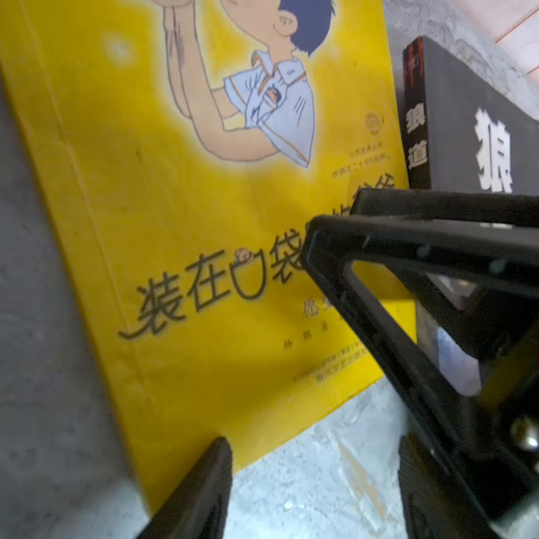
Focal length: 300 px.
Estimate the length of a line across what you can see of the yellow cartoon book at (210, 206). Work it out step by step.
Physical span: about 14.7 cm
Opposite edges: (64, 255), (400, 144)
Span in pixels = sqrt((400 - 64)^2 + (255 - 144)^2) = 354 px
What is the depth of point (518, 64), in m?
0.296
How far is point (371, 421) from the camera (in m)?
0.146
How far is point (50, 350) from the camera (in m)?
0.084
